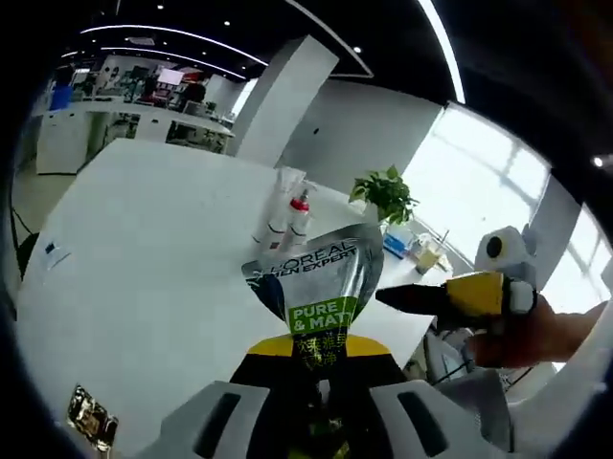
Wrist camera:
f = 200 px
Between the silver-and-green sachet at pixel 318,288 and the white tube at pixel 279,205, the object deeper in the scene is the white tube.
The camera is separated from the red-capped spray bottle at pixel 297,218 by 379 millimetres.
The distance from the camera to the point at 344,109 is 2724 millimetres.
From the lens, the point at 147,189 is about 355 millimetres away.
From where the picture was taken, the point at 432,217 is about 2123 millimetres away.
